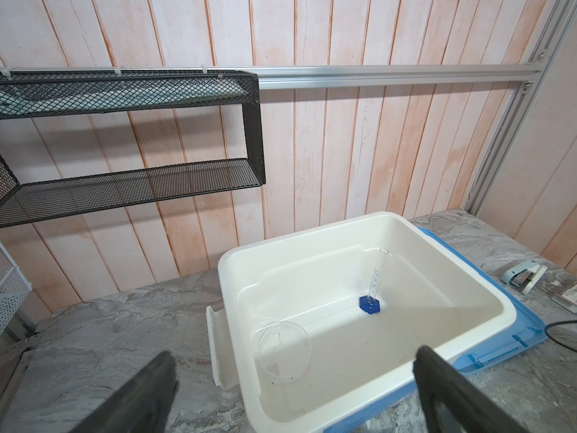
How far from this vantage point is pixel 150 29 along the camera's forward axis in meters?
0.358

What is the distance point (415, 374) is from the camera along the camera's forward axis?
3.56 inches

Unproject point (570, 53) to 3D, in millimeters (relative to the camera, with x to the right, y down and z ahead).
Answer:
(655, -354, 557)

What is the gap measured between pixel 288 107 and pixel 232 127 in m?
0.114

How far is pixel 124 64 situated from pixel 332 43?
34.2 cm

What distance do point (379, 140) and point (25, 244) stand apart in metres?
0.721

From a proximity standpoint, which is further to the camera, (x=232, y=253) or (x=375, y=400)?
(x=232, y=253)

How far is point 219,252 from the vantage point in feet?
1.852

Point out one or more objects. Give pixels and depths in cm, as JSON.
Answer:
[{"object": "flat round dish", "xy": [284, 350], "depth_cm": 41.2}, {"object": "blue-based cylinder", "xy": [370, 303], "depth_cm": 47.8}]

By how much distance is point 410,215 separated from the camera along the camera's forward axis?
74.2cm

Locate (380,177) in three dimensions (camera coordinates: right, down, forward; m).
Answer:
(0.241, -0.095, 0.633)

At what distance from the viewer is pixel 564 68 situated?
57.0cm

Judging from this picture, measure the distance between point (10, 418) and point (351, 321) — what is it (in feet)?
1.750

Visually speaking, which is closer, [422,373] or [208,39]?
[422,373]

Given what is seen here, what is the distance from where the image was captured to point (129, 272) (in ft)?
1.673

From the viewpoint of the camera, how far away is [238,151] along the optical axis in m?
0.480

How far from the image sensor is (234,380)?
0.781 ft

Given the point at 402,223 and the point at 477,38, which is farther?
the point at 477,38
